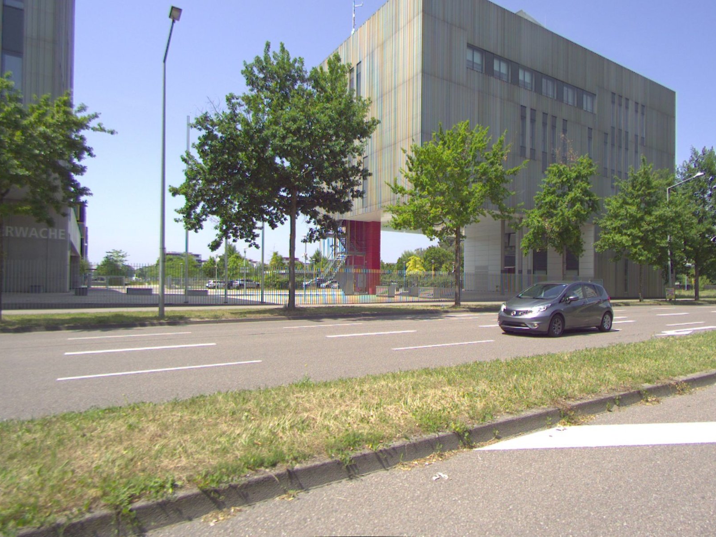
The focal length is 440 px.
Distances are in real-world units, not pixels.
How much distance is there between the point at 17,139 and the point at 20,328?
5.75 metres

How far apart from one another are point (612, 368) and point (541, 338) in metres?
4.48

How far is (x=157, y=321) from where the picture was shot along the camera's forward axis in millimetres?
15403

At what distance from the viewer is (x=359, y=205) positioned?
39.0 meters

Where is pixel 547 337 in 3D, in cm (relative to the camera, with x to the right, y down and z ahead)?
(471, 163, 1085)

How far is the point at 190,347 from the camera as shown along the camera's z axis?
9.10 metres

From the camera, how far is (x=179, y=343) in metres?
9.66

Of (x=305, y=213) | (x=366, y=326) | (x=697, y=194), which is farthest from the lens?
(x=697, y=194)

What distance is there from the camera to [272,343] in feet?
31.8

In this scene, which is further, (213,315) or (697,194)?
(697,194)

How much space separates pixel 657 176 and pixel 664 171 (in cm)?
1012

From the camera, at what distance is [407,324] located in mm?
14041

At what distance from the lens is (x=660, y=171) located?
4214 cm

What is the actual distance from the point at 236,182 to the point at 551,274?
3198 cm

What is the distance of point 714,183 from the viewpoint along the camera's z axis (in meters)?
38.9

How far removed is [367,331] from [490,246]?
1786 inches

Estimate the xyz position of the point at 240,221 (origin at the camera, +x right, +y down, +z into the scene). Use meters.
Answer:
(-5.83, -2.26, 22.00)

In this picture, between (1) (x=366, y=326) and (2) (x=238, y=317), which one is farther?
(2) (x=238, y=317)

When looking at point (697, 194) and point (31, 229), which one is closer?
point (31, 229)

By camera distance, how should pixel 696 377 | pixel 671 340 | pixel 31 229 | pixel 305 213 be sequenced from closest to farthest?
pixel 696 377, pixel 671 340, pixel 305 213, pixel 31 229

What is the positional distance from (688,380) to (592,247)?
41.9 m

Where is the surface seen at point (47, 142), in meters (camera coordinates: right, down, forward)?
(-10.16, -3.97, 14.58)

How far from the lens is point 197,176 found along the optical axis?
18605mm
